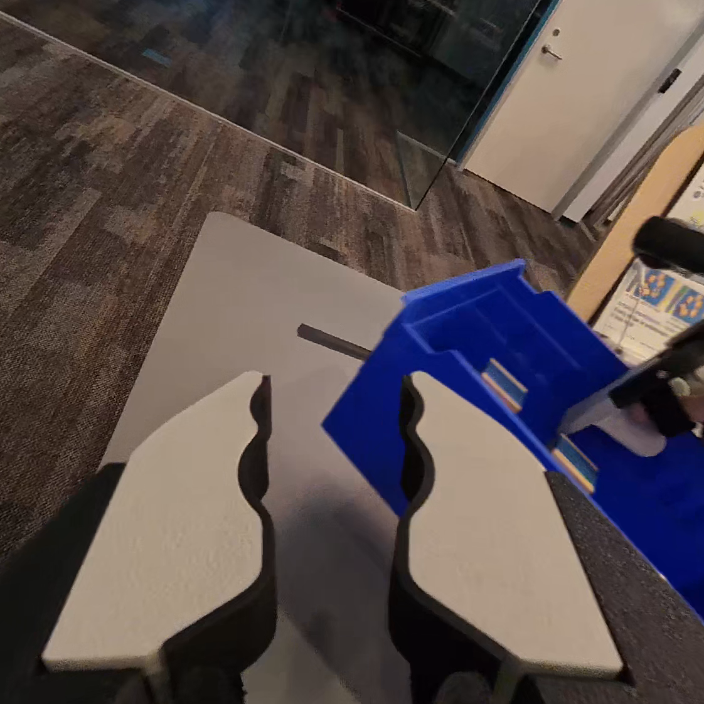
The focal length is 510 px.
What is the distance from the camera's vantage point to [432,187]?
3519mm

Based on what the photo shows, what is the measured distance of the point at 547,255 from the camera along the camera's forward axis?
370.6 cm

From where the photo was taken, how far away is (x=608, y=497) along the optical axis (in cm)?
39.5

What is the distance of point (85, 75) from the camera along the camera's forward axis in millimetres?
2396

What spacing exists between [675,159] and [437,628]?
1.924 ft

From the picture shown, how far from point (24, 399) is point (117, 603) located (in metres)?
1.280

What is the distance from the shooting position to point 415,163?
3.770 m

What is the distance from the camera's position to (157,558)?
0.233ft

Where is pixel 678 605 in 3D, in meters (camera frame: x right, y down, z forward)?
(0.045, 0.036, 0.068)

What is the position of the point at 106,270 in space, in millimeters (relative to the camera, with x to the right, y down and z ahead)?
(-748, -234, 1549)

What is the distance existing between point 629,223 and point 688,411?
0.842 feet

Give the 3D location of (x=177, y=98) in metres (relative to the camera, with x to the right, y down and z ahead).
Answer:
(-0.888, -1.248, 2.685)

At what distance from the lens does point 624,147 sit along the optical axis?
13.506 feet

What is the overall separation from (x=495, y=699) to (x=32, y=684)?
5.6 cm

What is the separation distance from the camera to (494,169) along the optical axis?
4241 mm

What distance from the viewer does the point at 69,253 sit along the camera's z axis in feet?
5.003
